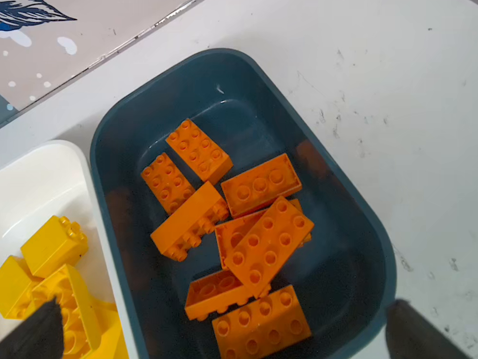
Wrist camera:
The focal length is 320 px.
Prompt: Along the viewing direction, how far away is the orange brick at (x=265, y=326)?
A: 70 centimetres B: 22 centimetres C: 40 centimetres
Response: B: 22 centimetres

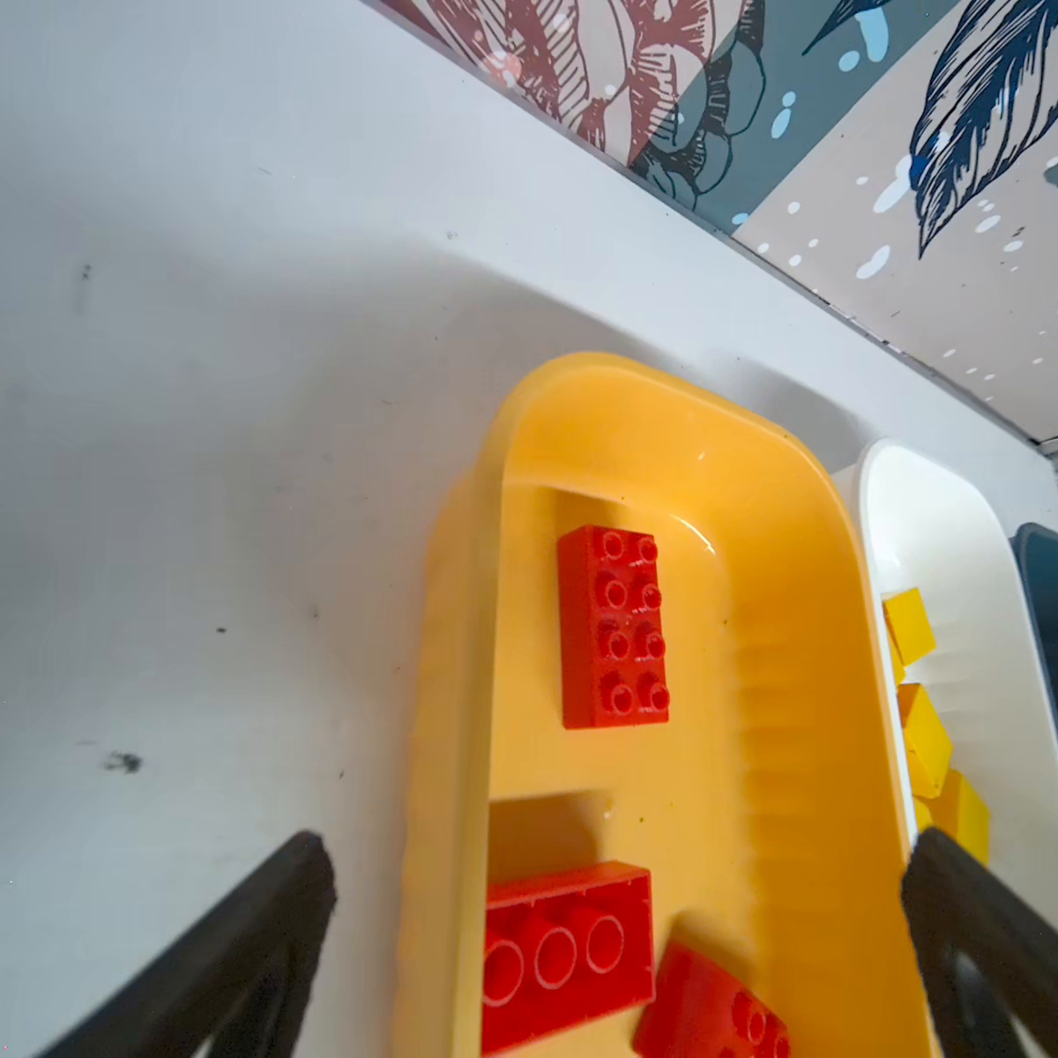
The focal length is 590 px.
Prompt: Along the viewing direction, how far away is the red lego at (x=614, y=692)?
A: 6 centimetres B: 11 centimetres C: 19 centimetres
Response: C: 19 centimetres

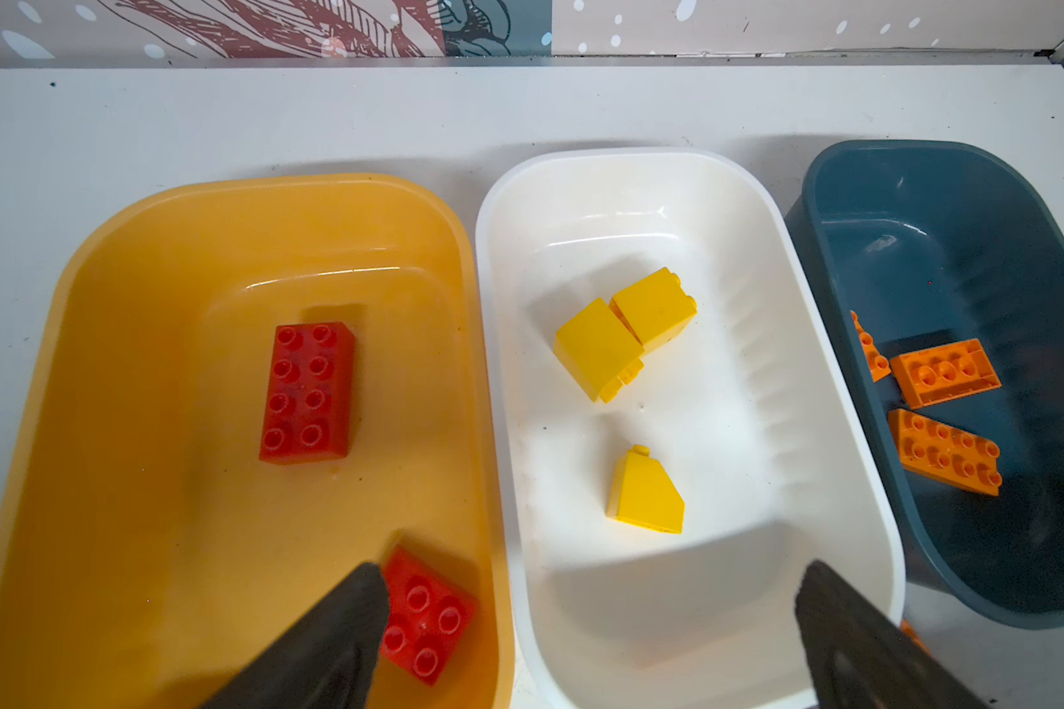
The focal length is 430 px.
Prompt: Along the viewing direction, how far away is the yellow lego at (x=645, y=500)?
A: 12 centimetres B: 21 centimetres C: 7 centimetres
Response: B: 21 centimetres

